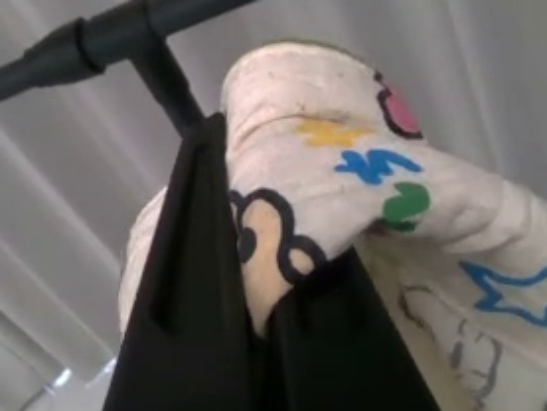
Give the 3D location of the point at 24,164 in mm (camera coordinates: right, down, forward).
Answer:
(-483, -77, 1195)

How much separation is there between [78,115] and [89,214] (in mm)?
237

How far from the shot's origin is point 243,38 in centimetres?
103.3

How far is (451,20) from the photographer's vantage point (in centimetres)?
103.1

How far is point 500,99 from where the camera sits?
3.737 feet

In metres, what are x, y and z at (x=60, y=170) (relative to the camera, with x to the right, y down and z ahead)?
(-0.416, -0.066, 1.209)

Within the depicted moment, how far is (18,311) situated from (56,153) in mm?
504

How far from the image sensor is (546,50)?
3.530 ft

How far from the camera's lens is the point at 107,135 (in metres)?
1.185

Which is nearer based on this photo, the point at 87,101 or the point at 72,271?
the point at 87,101

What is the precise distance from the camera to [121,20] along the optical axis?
33.4 cm

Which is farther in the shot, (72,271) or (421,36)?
(72,271)

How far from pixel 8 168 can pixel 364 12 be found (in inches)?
28.46

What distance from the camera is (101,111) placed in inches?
44.98

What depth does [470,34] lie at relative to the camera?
105.2 cm

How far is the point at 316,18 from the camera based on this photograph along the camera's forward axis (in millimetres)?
1026

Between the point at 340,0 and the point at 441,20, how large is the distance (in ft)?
0.529

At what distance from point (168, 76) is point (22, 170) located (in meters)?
0.950

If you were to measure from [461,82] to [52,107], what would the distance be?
713 mm

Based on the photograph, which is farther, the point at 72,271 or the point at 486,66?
the point at 72,271

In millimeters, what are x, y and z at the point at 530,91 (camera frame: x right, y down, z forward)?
(425, -193, 1135)
